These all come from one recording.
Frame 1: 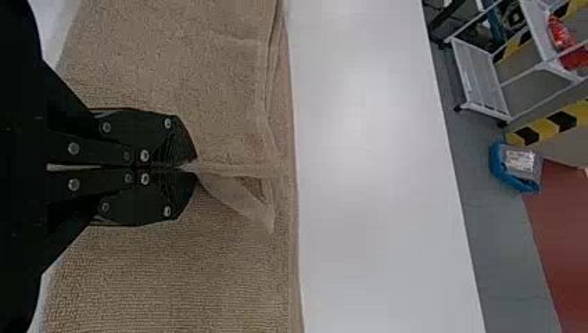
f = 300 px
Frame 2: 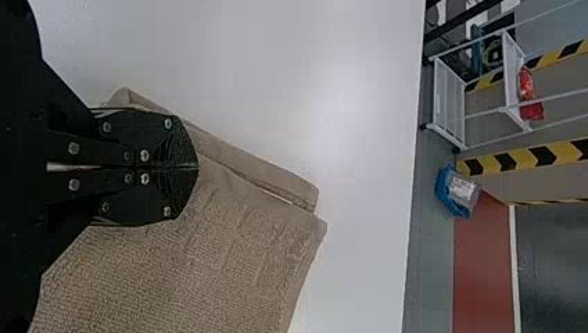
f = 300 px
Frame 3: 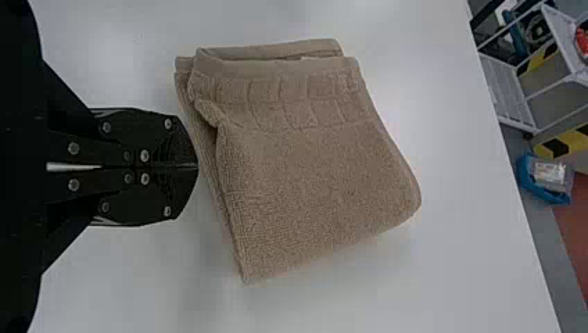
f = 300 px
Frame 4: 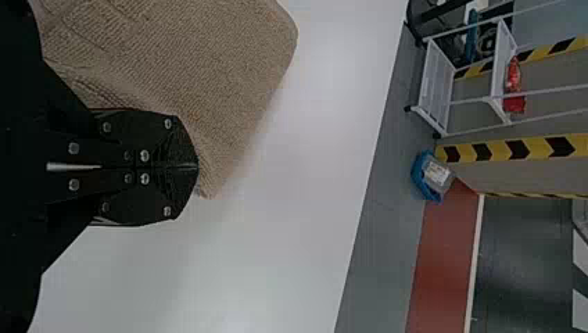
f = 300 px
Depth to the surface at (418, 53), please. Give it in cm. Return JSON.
{"answer_cm": 206.7}
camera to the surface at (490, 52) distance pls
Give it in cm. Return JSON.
{"answer_cm": 216.0}
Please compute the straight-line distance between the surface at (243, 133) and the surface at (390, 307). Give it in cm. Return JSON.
{"answer_cm": 179.3}
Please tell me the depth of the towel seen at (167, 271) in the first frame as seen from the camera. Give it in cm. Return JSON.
{"answer_cm": 21.5}
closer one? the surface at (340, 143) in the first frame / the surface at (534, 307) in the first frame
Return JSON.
{"answer": "surface at (340, 143) in the first frame"}
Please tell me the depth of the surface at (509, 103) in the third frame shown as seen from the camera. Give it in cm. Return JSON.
{"answer_cm": 193.9}
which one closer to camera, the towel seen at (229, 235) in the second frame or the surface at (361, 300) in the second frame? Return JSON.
{"answer": "towel seen at (229, 235) in the second frame"}
